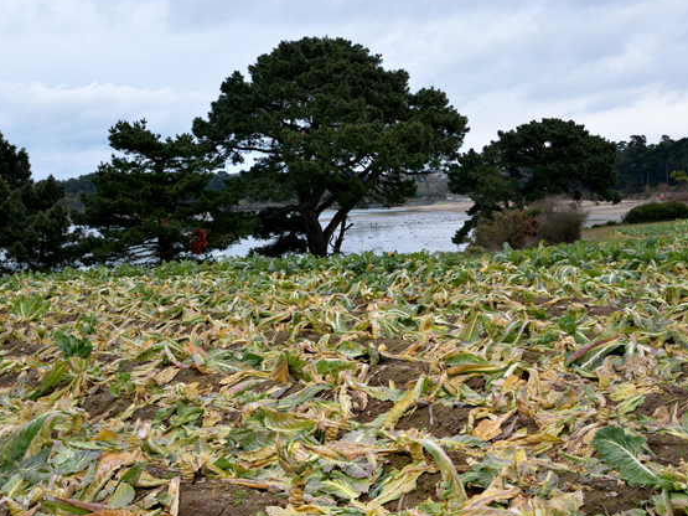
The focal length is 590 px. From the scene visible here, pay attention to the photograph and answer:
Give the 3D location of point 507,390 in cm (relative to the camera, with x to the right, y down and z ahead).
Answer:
(63, 51, 221)

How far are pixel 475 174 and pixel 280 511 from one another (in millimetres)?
26480

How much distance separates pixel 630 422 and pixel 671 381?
43 centimetres

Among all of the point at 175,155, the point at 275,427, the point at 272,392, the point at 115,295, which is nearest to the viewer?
the point at 275,427

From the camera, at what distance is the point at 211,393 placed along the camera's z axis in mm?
2679

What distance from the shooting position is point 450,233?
31.6 metres

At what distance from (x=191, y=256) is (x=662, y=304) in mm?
19439

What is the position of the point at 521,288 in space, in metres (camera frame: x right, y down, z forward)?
(1.15, 0.20, 3.74)

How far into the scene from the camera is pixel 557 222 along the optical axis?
19.9 m

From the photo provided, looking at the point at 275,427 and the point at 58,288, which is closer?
the point at 275,427

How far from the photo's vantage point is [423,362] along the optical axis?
8.87ft

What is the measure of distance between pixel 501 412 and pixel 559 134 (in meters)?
30.7

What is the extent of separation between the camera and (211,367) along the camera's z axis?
301 centimetres

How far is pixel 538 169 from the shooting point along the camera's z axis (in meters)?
30.3

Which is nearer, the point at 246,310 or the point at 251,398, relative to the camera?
the point at 251,398

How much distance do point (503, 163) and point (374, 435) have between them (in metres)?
30.7

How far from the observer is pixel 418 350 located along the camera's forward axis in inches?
114

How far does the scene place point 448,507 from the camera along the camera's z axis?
1585 millimetres

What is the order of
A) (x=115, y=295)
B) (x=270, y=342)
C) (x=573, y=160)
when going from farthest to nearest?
(x=573, y=160), (x=115, y=295), (x=270, y=342)

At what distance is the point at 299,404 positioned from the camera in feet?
7.90

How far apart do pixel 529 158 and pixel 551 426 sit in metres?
30.7

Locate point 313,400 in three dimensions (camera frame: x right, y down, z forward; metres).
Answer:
(-0.12, 0.58, 2.44)

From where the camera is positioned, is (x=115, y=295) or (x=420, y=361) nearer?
(x=420, y=361)
